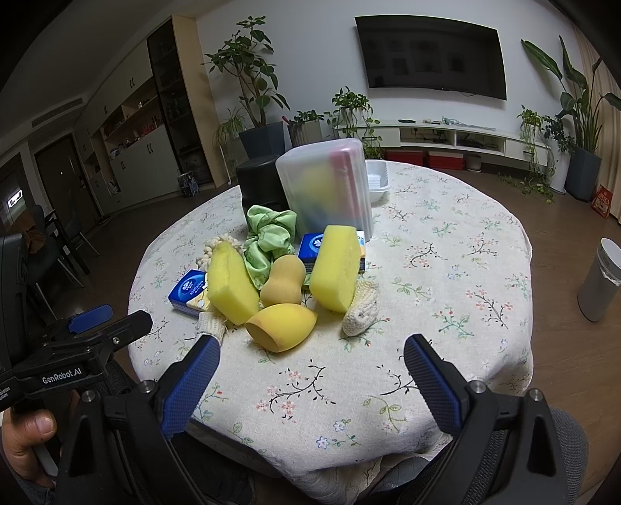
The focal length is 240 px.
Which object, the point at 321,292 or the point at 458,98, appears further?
the point at 458,98

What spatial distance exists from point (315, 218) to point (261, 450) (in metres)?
0.251

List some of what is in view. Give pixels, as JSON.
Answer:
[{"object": "grey bin", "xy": [600, 281]}]

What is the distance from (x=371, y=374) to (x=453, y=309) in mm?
101

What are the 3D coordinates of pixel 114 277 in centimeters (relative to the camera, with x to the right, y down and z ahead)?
(-152.4, 15.9, 139.7)

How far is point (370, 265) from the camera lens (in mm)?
264

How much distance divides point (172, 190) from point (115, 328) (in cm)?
320.4

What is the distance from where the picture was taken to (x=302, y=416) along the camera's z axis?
5.47 inches

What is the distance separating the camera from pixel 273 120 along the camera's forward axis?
2.053 metres

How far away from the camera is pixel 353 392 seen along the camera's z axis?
0.149 m

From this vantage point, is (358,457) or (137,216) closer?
(358,457)

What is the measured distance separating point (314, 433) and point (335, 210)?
0.230 meters

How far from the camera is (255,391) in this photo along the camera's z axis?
0.526 feet

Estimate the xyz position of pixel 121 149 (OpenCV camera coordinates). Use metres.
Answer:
(-2.880, -1.655, 2.576)

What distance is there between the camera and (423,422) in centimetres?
11.9

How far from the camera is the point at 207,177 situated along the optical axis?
2.455 m

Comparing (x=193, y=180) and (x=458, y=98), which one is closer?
(x=458, y=98)

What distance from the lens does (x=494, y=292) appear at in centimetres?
19.2
